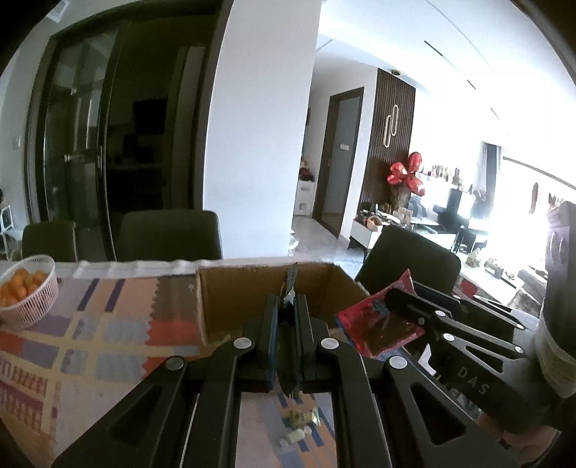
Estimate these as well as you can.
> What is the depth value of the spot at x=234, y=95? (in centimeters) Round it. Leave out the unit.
105
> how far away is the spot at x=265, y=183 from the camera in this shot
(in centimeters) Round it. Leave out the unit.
136
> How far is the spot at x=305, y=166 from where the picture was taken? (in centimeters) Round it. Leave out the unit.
375
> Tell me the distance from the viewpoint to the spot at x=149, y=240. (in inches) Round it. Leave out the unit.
26
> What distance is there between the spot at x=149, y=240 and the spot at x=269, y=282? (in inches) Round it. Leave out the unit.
21
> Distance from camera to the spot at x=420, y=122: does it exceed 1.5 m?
yes
